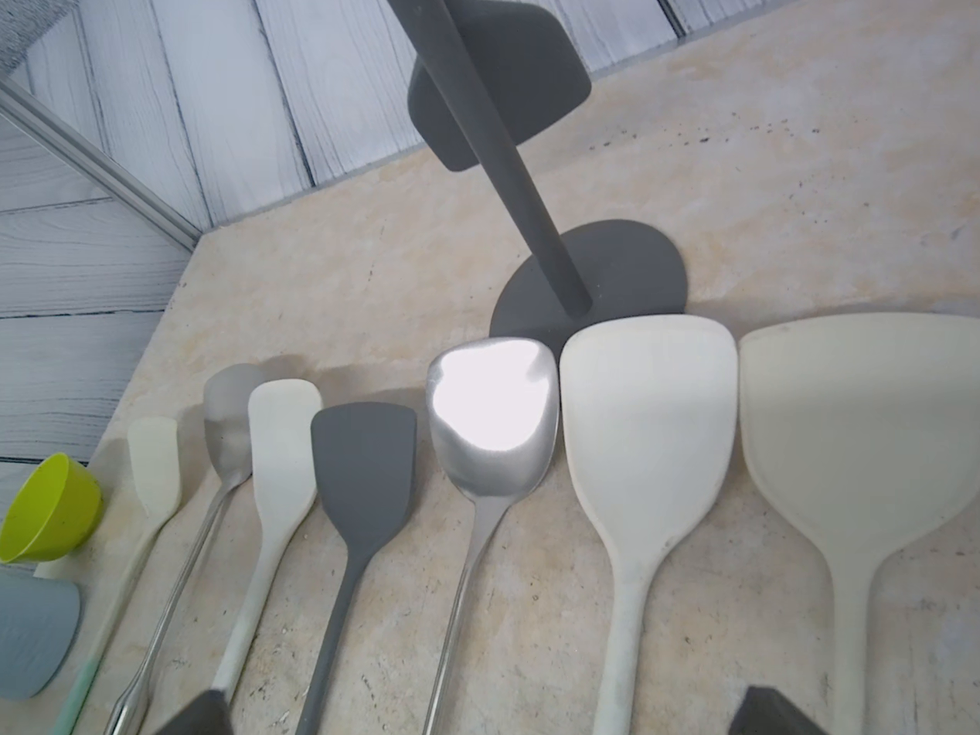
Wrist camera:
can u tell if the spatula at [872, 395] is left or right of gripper Right
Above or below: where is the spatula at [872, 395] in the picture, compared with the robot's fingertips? Above
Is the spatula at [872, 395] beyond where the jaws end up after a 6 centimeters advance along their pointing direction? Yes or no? Yes
